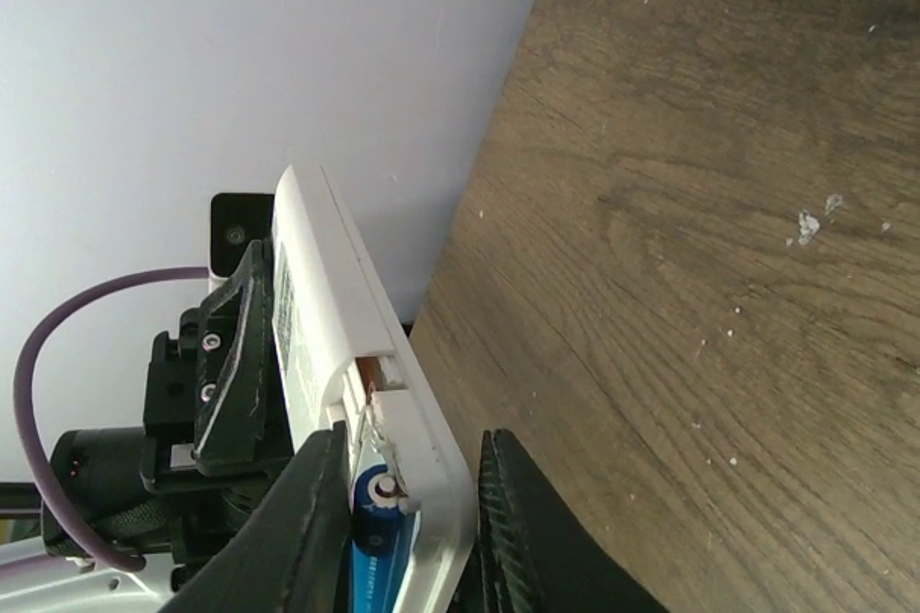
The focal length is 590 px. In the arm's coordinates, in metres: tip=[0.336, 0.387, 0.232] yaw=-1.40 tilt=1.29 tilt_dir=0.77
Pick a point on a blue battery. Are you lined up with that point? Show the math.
Blue battery: pixel (381, 528)
Spot straight below the gripper: (441, 465)
Offset right in the image ≈ -0.004 m
Offset up in the image ≈ -0.010 m
Image right, in the arm's axes = (cos(yaw), sin(yaw)) = (cos(-1.40), sin(-1.40)) = (0.170, -0.985)
Image up, in the arm's axes = (-sin(yaw), cos(yaw)) = (0.985, 0.170)
Move = offset right · image right + offset up · image up = -0.004 · (0.170, -0.985) + (-0.010) · (0.985, 0.170) = (-0.011, 0.002) m
Goal = tip + move = (0.336, 0.387) + (-0.011, 0.002) = (0.325, 0.389) m
Length of the move = √((-0.011)² + 0.002²) = 0.011 m
Lined up (within 0.02 m)? 0.011 < 0.02, so yes
